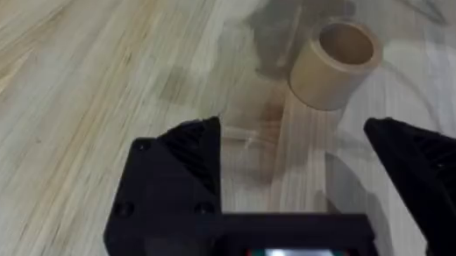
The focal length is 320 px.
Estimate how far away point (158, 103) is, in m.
0.271
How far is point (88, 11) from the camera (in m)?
0.316
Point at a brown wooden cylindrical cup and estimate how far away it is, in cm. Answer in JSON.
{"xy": [324, 85], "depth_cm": 26.0}
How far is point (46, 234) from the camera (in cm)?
21.1
